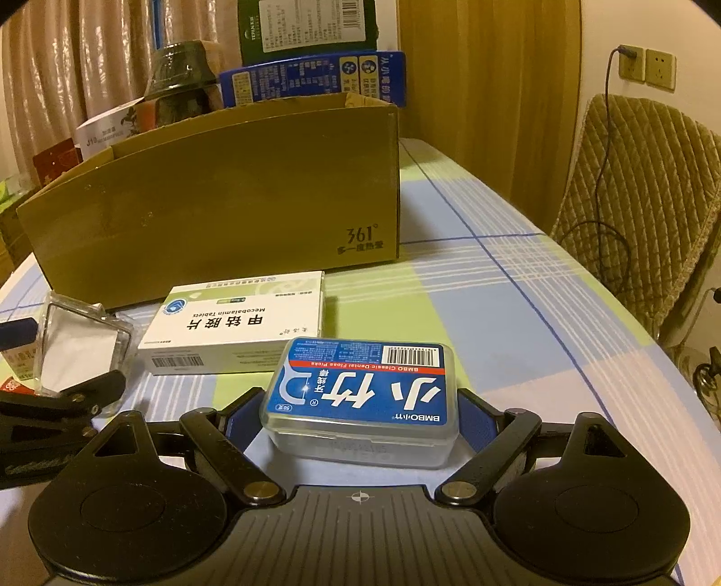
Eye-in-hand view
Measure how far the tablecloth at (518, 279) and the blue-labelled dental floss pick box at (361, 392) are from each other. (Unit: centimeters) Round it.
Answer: 19
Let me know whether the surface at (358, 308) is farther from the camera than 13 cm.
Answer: yes
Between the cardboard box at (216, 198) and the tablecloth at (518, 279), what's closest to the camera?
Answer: cardboard box
